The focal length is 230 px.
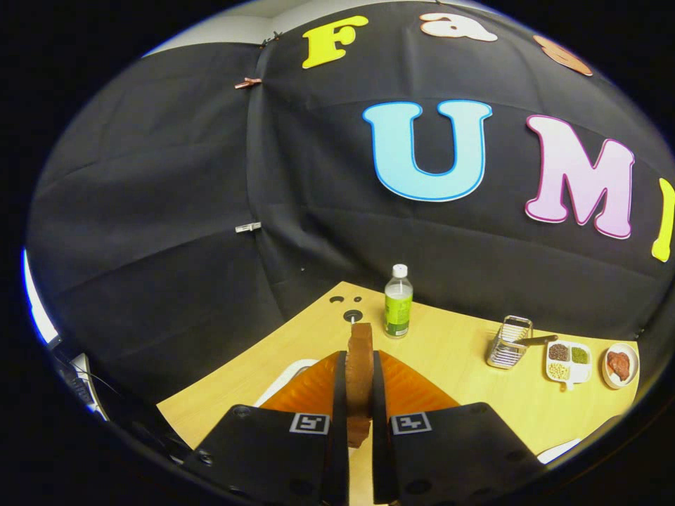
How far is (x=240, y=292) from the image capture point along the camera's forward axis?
795 millimetres

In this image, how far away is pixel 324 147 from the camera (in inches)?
25.94

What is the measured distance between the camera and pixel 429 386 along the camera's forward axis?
87 mm

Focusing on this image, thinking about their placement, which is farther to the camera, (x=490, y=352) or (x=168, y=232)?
(x=168, y=232)

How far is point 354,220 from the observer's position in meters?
0.711

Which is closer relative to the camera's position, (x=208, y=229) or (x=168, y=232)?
(x=168, y=232)

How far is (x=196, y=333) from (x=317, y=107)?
3.106 feet

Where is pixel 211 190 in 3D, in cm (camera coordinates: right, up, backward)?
(-42.8, 24.4, -67.0)

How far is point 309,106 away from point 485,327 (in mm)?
953

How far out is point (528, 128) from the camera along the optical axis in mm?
311

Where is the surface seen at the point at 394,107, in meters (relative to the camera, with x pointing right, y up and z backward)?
(0.137, 0.448, -0.484)

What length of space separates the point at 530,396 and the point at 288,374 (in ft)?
1.573

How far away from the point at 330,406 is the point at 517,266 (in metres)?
0.608

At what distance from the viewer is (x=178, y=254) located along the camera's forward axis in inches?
23.54

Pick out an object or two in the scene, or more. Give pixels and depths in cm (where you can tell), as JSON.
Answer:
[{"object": "wire rack", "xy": [510, 341]}, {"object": "clear bottle", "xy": [398, 301]}, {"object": "wooden table", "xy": [441, 358], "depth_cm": 43.1}]

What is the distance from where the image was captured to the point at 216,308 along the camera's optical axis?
71.3 cm

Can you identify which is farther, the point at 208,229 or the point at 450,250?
the point at 208,229

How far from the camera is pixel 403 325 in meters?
0.496
